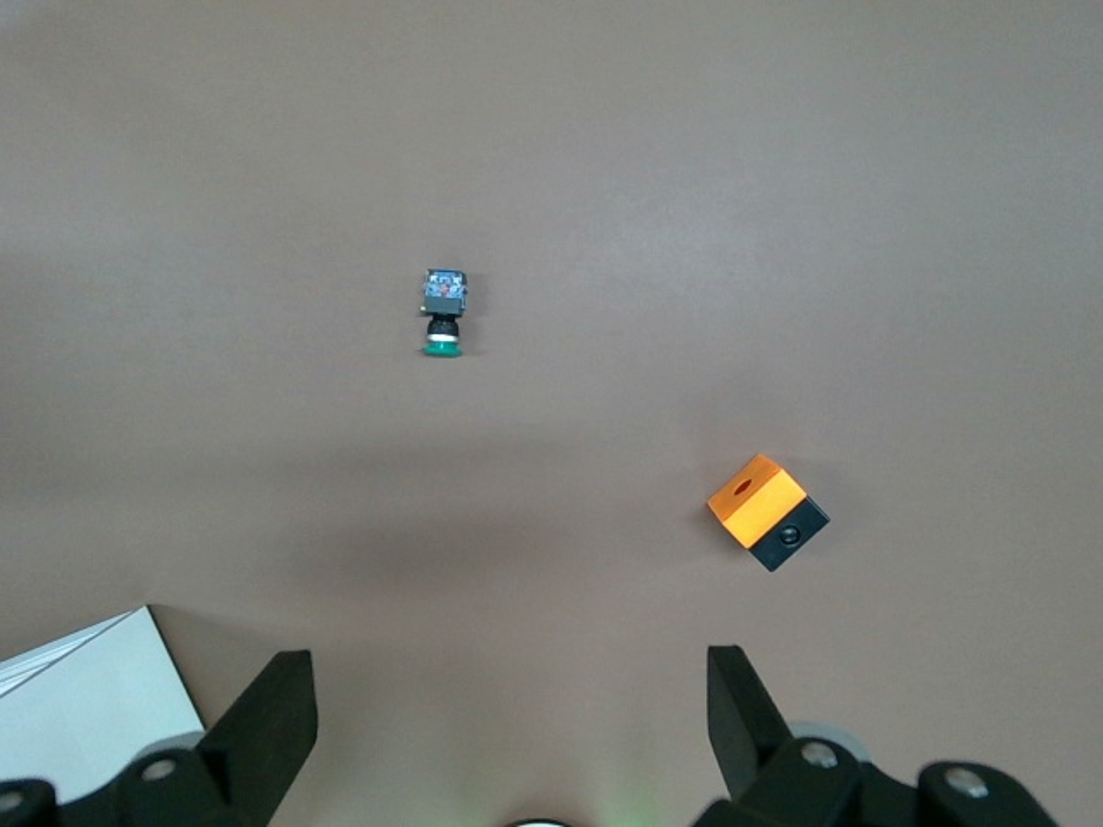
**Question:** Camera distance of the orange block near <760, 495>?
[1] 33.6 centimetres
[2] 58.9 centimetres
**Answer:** [2]

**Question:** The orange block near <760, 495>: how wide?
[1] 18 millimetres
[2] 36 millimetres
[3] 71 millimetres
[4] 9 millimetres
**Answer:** [3]

